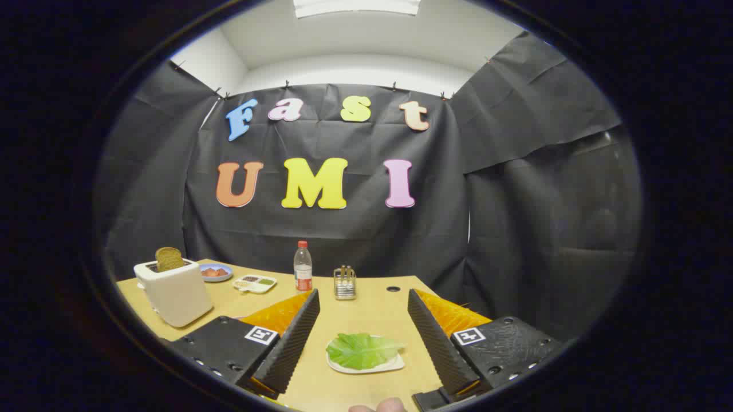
Query: How far from the camera would you say the bottle at pixel (302, 266) is?
Result: 21.6 inches
Query: Of point (358, 143) and the white divided dish at pixel (255, 283), which is a longer way from the camera?
Result: point (358, 143)
Query: What distance is point (323, 309) from the camera at?
Result: 18.8 inches
Query: Length of the straight line joining the bottle at pixel (302, 266) and the white divided dish at pixel (255, 283)?
Result: 10.5 inches
Query: What's the distance to point (346, 125) from the camera position?
Result: 39.6 inches
Query: For this image, determine the depth of point (421, 118).
Result: 42.0 inches
Query: I'd like the distance from the camera to point (263, 256).
Result: 33.9 inches
